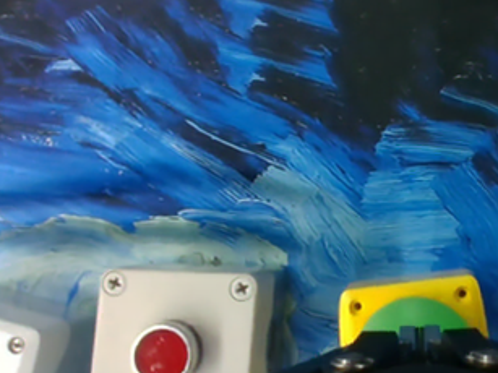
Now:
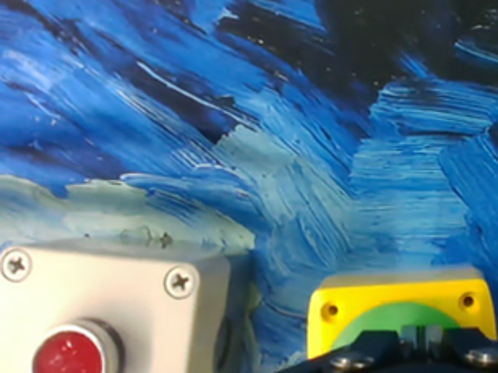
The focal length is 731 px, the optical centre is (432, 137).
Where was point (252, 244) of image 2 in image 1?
[285, 261]
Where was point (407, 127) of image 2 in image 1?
[406, 160]
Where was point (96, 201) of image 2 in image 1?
[158, 234]
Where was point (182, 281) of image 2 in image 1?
[243, 287]
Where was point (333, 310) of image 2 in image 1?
[358, 306]
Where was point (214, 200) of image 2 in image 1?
[254, 227]
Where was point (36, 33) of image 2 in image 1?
[101, 101]
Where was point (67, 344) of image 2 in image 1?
[160, 339]
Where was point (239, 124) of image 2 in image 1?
[270, 165]
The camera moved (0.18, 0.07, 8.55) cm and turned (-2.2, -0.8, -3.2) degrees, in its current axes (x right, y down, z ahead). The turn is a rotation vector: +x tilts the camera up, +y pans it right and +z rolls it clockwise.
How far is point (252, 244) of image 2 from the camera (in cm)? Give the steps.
Same point in image 1: (285, 261)
Lens distortion: small
Without the rotation = (285, 261) rotated by (2.2, 0.8, 3.2) degrees = (291, 224)
Parallax in x = 291 - 252 = 39 px
Pixels from centre = 291 - 432 = -141 px
Depth = (focal length × move right - pixels from centre × move ahead) / parallax = (731 × 0.18 - (-141) × 8.55) / 39 = (131.58 - (-1205.55)) / 39 = 1337.13 / 39 = 34.3 cm
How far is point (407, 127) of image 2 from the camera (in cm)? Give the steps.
Same point in image 1: (406, 160)
Lens distortion: small
Without the rotation = (406, 160) rotated by (2.2, 0.8, 3.2) degrees = (416, 131)
Parallax in x = 416 - 407 = 9 px, too small to triangulate
Estimated depth ≈ 35.1 cm
